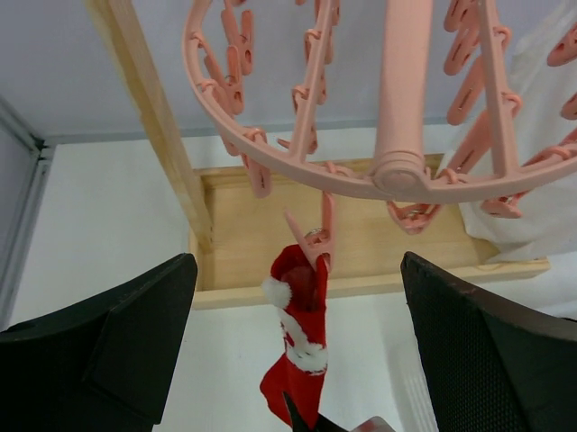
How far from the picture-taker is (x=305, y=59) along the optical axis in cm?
61.9

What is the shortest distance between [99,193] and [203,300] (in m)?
0.313

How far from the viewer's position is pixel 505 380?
0.241 feet

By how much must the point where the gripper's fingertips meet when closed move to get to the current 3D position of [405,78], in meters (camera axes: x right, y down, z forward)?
(0.053, -0.086, 0.020)

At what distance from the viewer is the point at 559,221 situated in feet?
1.577

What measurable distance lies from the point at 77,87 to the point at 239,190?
0.338 meters

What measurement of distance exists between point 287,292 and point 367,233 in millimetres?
437

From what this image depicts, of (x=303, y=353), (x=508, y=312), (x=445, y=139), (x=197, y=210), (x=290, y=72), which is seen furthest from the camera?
(x=445, y=139)

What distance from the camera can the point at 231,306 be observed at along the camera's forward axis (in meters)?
0.553

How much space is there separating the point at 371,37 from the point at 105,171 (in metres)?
0.543

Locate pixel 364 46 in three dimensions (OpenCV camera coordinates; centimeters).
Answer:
(12.3, -29.3, 60.2)

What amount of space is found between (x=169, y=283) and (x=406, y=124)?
12.4 centimetres

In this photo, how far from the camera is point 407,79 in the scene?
169 mm

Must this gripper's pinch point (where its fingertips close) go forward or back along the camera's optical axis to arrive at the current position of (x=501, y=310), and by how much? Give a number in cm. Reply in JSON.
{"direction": "back", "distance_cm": 6.4}

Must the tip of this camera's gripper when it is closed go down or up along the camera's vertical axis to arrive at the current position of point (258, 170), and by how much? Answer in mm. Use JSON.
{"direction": "up", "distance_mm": 48}

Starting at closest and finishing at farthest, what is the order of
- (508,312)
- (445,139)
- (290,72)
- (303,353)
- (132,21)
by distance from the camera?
1. (508,312)
2. (303,353)
3. (132,21)
4. (290,72)
5. (445,139)

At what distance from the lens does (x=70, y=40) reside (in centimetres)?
54.2

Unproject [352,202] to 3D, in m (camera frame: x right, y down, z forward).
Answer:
(0.110, -0.027, 0.651)

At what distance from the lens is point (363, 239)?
24.26 inches

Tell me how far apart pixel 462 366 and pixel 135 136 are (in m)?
0.749

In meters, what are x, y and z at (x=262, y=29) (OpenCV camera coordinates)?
(-0.049, -0.300, 0.560)

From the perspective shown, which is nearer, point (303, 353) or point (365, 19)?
point (303, 353)

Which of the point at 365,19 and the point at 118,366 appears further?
the point at 365,19

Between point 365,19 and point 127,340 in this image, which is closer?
point 127,340

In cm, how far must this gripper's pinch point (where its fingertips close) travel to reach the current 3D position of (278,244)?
46.0

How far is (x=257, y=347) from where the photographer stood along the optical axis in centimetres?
53.1

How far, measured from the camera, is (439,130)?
75.1 cm
